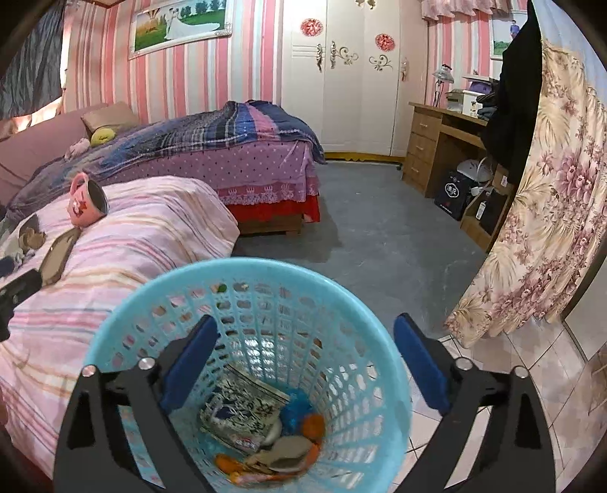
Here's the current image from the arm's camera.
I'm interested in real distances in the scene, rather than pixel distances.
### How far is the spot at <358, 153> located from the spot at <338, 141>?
0.25 metres

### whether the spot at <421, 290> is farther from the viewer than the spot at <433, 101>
nope

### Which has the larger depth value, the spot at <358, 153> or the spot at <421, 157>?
the spot at <358, 153>

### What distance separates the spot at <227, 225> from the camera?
0.52 metres

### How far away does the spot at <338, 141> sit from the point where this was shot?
2.18 metres

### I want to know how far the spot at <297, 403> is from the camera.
0.28 metres

